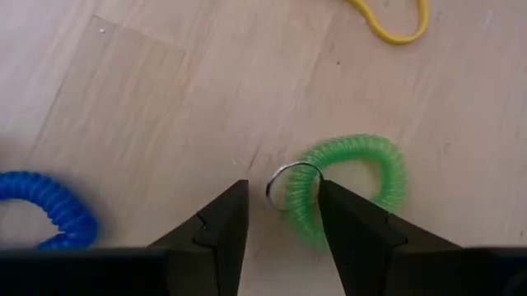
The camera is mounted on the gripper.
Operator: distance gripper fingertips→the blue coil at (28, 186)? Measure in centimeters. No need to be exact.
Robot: 9
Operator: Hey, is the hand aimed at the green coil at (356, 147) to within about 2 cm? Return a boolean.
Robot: false
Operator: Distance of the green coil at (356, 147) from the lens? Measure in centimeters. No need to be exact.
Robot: 11
